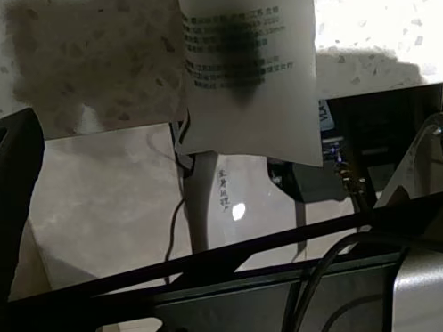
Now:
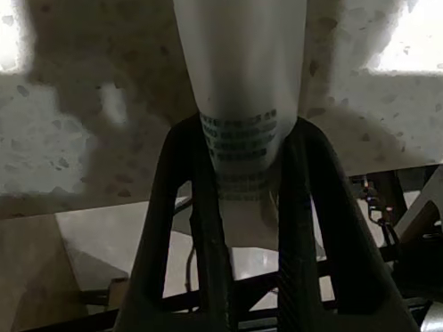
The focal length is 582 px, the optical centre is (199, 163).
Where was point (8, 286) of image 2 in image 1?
out of view
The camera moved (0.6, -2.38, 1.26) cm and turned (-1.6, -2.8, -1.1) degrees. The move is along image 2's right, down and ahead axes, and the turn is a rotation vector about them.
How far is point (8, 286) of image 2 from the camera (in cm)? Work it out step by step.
In image 1: out of view, so can't triangulate
Estimated depth ≈ 98.0 cm
